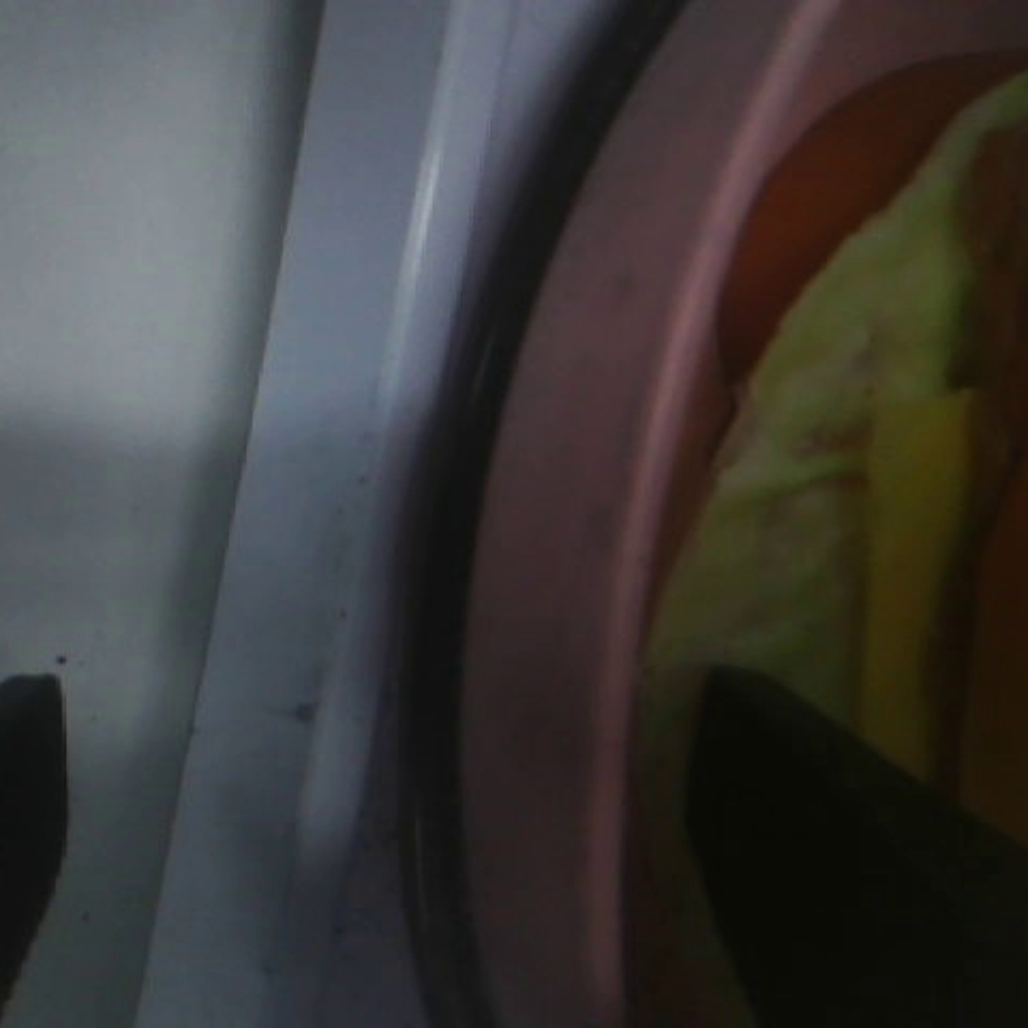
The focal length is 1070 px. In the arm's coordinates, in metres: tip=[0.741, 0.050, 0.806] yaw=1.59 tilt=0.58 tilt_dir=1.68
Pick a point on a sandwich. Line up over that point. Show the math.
Sandwich: at (864, 493)
Where the gripper would land: (182, 586)
Error right in the image ≈ 0.048 m
Error up in the image ≈ 0.028 m
Image right, in the arm's axes = (cos(yaw), sin(yaw)) = (cos(1.59), sin(1.59)) = (-0.019, 1.000)
Image up, in the arm's axes = (-sin(yaw), cos(yaw)) = (-1.000, -0.019)
Move = error right × image right + error up × image up = 0.048 × (-0.019, 1.000) + 0.028 × (-1.000, -0.019) = (-0.029, 0.047) m
Target = tip + move = (0.741, 0.050) + (-0.029, 0.047) = (0.712, 0.097) m
Distance to move = √((-0.029)² + 0.047²) = 0.055 m
Lined up before moving (within 0.02 m)? 0.055 ≥ 0.02, so no
